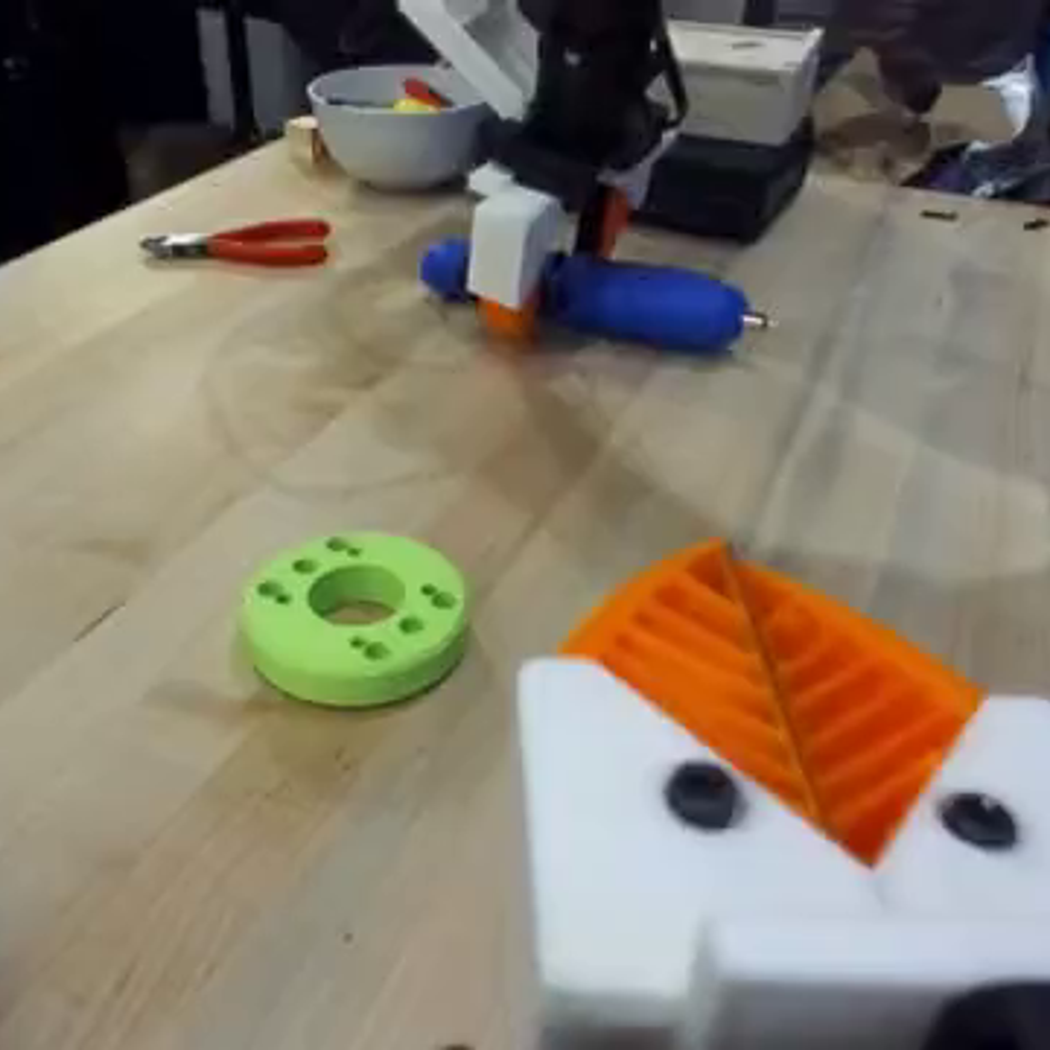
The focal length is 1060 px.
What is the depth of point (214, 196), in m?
0.858
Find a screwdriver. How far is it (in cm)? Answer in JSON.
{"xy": [666, 307], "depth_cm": 61.6}
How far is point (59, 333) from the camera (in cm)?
65.4
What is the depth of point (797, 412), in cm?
58.1
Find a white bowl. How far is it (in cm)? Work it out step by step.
Pixel: (401, 150)
Edges: (319, 126), (479, 126)
Apparent size = 479 − 319 = 160 px
True size ≈ 12.6 cm
Depth = focal length × true size ÷ apparent size = 1060 × 12.6 ÷ 160 = 83.5 cm
